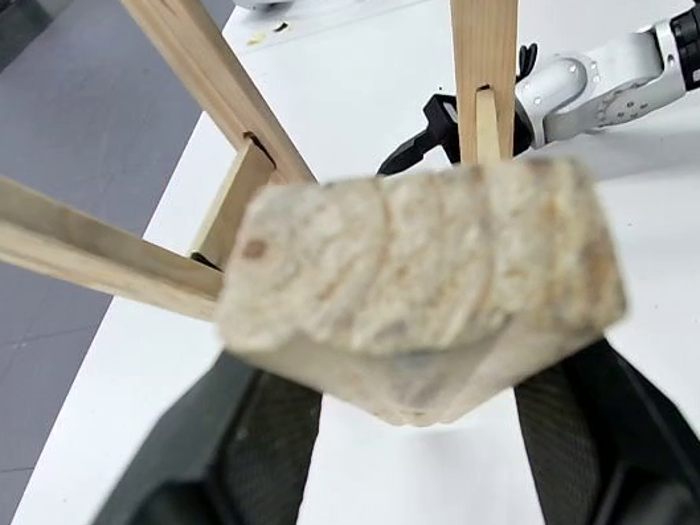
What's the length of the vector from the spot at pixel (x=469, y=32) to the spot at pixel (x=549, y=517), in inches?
Approximately 7.8 inches.
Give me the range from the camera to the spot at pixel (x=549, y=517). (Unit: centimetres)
Approximately 7.4 centimetres.
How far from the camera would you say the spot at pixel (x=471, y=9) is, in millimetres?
Approximately 183 millimetres.
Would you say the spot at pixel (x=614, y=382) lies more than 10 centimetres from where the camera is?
Nope.
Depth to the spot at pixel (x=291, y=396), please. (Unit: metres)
Approximately 0.073 metres.
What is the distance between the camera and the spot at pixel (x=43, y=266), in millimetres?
Approximately 139 millimetres.
